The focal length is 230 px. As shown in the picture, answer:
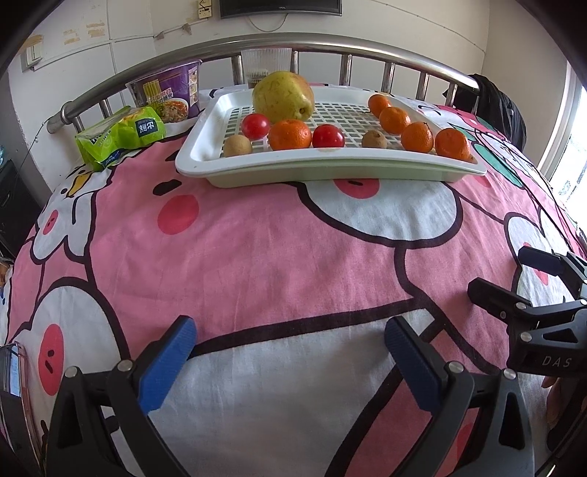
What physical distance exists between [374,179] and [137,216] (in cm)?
21.3

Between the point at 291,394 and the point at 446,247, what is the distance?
0.486 ft

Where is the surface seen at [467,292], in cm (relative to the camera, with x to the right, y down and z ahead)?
(12.4, 2.8, 11.9)

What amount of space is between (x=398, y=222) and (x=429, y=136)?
0.389 feet

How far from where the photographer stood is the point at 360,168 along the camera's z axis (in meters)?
0.170

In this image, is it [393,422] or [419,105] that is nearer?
[393,422]

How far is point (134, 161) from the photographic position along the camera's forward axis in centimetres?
20.7

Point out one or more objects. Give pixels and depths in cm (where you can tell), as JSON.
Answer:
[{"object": "bed", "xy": [275, 257], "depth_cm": 13.8}, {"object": "white tray", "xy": [330, 167]}]

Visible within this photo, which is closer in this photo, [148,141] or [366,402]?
[366,402]

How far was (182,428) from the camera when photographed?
2.97 inches

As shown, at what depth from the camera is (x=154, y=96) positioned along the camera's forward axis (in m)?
0.229

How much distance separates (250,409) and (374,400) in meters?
0.060

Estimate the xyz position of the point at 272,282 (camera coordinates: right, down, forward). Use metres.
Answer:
(-0.010, 0.017, 0.127)

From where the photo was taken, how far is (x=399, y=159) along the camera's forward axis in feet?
0.481

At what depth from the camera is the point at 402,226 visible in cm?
15.5

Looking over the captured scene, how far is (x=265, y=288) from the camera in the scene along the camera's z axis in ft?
0.408

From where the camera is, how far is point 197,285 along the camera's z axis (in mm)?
125

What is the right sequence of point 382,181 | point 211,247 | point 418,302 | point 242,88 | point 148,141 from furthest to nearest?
point 242,88 > point 148,141 > point 382,181 > point 211,247 > point 418,302
